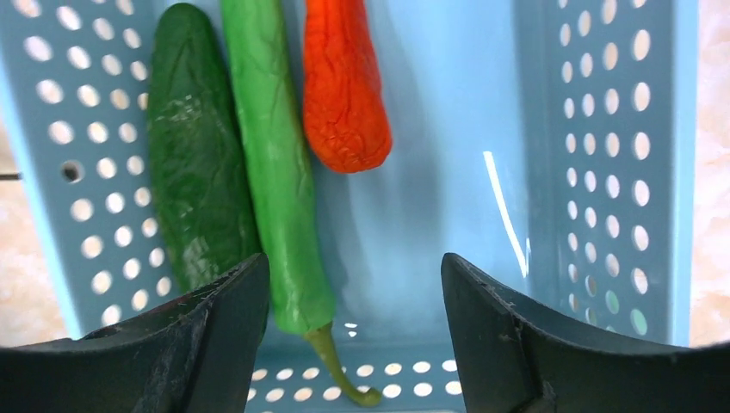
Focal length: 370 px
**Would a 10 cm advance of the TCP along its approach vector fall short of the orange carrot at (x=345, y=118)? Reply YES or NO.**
NO

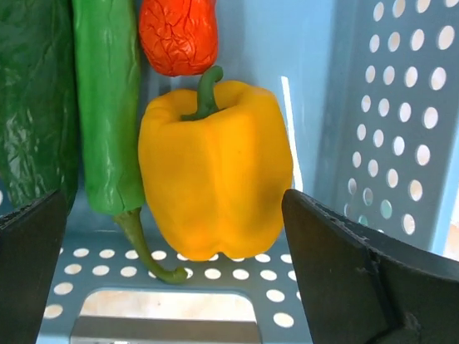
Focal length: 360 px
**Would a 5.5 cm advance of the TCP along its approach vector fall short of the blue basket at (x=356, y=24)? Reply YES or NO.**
YES

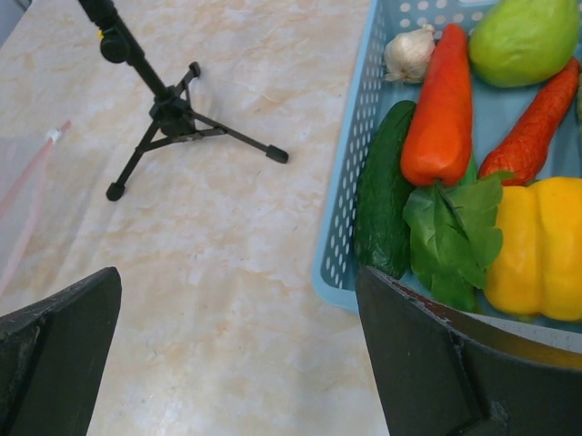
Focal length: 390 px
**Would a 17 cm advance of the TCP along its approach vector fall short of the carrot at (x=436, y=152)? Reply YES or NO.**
NO

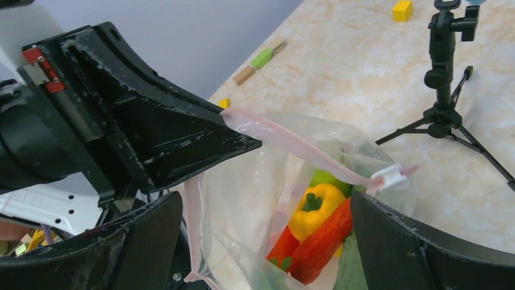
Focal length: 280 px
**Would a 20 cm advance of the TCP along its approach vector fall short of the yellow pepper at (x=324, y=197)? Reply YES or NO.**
NO

